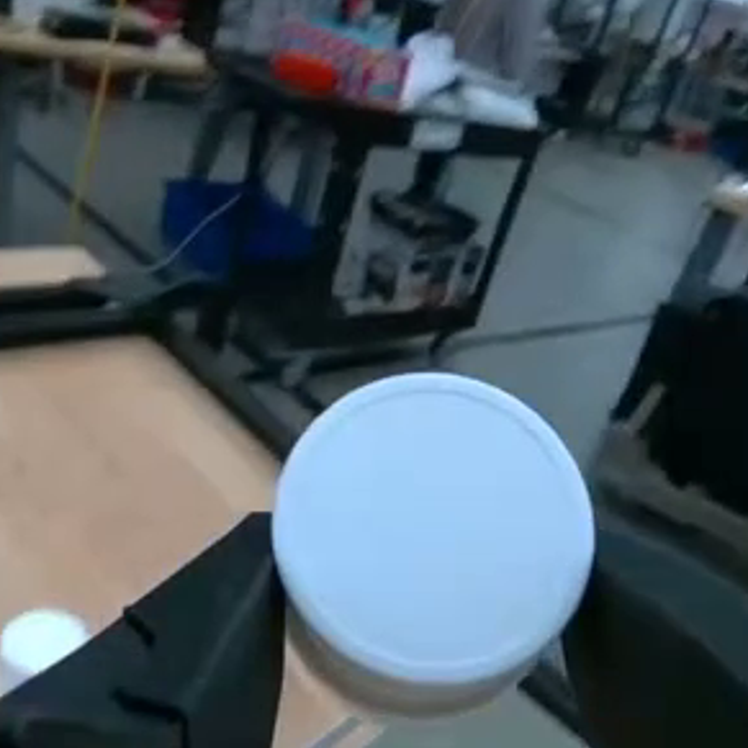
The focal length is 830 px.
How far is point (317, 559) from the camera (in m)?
0.09
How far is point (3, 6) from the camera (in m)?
2.30
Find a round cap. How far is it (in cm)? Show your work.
Location: (430, 502)
Edges: (316, 420), (542, 646)
Apparent size = √((542 − 316)² + (646 − 420)²) = 320 px
Physical size ≈ 3.3 cm
Distance from the camera = focal length × physical size / apparent size = 830 × 3.3 / 320 = 8.6 cm
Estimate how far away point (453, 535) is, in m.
0.09
